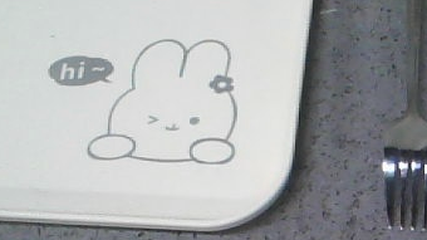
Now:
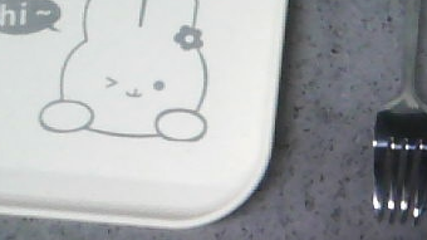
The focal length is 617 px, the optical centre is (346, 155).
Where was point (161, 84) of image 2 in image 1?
[196, 120]
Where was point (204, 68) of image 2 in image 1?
[234, 106]
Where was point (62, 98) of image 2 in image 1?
[108, 133]
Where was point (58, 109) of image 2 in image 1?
[105, 142]
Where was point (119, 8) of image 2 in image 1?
[165, 63]
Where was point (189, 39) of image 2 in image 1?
[221, 85]
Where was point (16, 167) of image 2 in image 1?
[64, 188]
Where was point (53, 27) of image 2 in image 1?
[106, 79]
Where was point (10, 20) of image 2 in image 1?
[70, 75]
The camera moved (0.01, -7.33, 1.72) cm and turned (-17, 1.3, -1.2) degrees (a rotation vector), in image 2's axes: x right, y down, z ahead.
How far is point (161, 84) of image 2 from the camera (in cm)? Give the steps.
In image 1: (196, 120)
Lens distortion: small
Without the rotation = (196, 120) rotated by (17, -1.3, 1.2) degrees = (174, -77)
Parallax in y = -77 − 84 = -161 px
Pixels from centre = -77 − 155 = -232 px
Depth = (focal length × move down − pixels from centre × move ahead) ÷ parallax = (617 × (-7.33) − (-232) × 1.72) ÷ (-161) = (-4522.61 − (-399.04)) ÷ (-161) = -4123.57 ÷ (-161) = 25.6 cm
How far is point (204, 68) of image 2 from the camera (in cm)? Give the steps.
In image 1: (234, 106)
Lens distortion: small
Without the rotation = (234, 106) rotated by (17, -1.3, 1.2) degrees = (214, -92)
Parallax in y = -92 − 68 = -160 px
Pixels from centre = -92 − 155 = -247 px
Depth = (focal length × move down − pixels from centre × move ahead) ÷ parallax = (617 × (-7.33) − (-247) × 1.72) ÷ (-160) = (-4522.61 − (-424.84)) ÷ (-160) = -4097.77 ÷ (-160) = 25.6 cm
